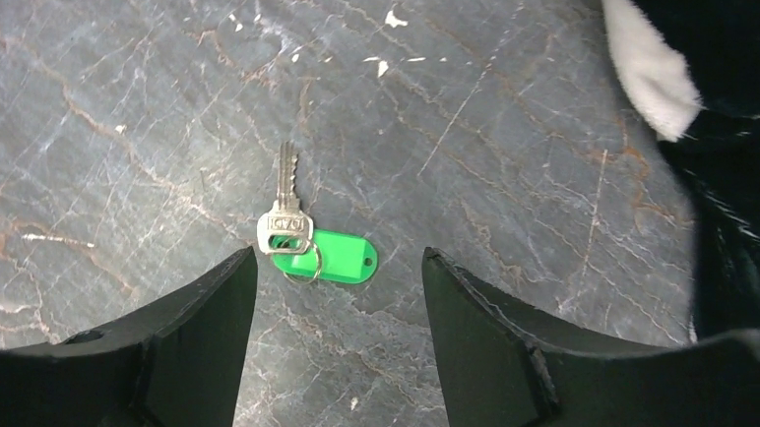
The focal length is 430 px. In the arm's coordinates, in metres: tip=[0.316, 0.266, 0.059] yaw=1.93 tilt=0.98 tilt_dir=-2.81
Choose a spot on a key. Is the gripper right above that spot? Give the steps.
Key: pixel (318, 254)
Where the gripper would land: (334, 255)
Gap right in the image ≈ -0.007 m
Gap up in the image ≈ 0.001 m
Image right, in the arm's axes = (cos(yaw), sin(yaw)) = (cos(1.93), sin(1.93)) = (-0.352, 0.936)
Image up, in the arm's axes = (-sin(yaw), cos(yaw)) = (-0.936, -0.352)
Move = gap right × image right + gap up × image up = -0.007 × (-0.352, 0.936) + 0.001 × (-0.936, -0.352) = (0.002, -0.007) m
New position = tip + move = (0.316, 0.266) + (0.002, -0.007) = (0.318, 0.259) m
Distance to move = √(0.002² + (-0.007)²) = 0.007 m
Lined up (within 0.02 m)? 0.007 < 0.02, so yes
